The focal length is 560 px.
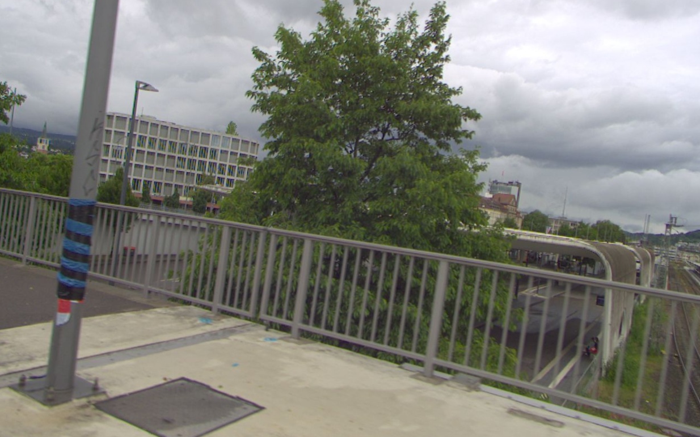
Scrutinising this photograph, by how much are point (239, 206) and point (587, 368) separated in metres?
30.3

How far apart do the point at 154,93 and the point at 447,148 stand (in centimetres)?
798

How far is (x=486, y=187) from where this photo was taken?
36.2 feet

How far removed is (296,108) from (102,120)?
7347 millimetres

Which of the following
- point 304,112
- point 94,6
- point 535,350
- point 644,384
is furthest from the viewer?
point 535,350

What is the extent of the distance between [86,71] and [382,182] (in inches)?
307

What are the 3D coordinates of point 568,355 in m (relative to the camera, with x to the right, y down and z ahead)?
(14.38, 8.68, 37.78)

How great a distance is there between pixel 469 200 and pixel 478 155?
1760 millimetres

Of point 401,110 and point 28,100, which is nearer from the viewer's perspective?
point 401,110

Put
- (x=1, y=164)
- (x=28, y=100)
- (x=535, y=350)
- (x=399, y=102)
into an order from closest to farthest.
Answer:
1. (x=399, y=102)
2. (x=1, y=164)
3. (x=28, y=100)
4. (x=535, y=350)

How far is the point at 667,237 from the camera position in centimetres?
4514

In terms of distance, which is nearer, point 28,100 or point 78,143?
point 78,143

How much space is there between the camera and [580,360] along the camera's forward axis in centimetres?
3729

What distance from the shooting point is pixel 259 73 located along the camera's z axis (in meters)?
9.97

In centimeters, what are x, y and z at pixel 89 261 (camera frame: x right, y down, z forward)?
(-159, 25, 336)

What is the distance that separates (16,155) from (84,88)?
10976 millimetres

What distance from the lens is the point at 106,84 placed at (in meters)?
3.29

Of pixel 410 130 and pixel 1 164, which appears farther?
pixel 1 164

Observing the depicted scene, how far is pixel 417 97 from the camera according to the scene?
11.3m

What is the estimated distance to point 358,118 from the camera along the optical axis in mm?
10452

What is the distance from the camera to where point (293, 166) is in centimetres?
1048

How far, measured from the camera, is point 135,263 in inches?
257

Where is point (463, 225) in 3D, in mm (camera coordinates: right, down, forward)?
(2315, 126, 11586)
